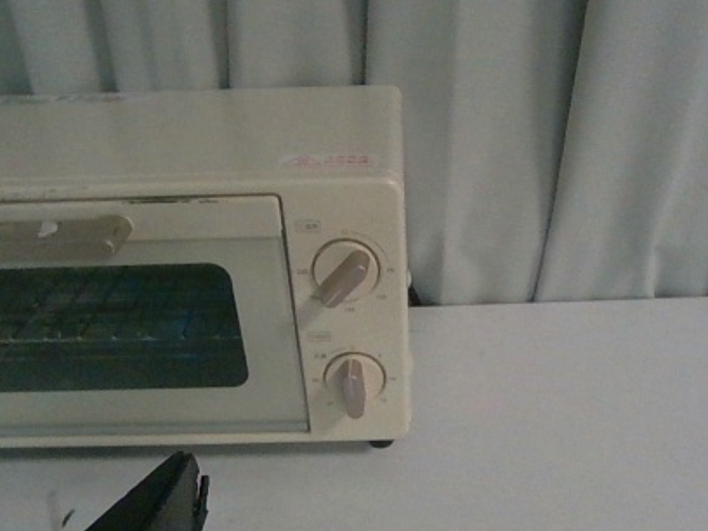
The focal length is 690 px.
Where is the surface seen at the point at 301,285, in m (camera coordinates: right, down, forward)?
(-0.029, 0.011, 0.382)

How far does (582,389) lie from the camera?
0.515m

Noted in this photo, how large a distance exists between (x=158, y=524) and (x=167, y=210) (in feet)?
0.968

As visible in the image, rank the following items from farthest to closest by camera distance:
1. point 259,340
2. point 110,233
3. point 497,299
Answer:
point 497,299 → point 259,340 → point 110,233

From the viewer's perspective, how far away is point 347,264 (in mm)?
370

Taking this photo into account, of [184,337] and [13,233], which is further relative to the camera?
[184,337]

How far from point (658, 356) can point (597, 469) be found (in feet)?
0.490

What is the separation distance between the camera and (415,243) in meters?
0.595

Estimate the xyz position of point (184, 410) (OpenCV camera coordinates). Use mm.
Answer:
(-106, 91, 436)

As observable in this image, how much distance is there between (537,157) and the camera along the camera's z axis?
0.559 m

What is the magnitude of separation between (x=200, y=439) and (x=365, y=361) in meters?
0.125

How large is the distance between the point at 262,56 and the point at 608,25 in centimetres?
24.9

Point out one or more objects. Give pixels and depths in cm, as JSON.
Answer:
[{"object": "pink label", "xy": [330, 160], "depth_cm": 38.2}]

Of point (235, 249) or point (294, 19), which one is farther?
point (294, 19)

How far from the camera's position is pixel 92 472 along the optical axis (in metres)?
0.462

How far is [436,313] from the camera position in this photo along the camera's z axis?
0.620 metres

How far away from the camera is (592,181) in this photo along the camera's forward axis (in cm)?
55.1

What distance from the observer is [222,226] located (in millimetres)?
368
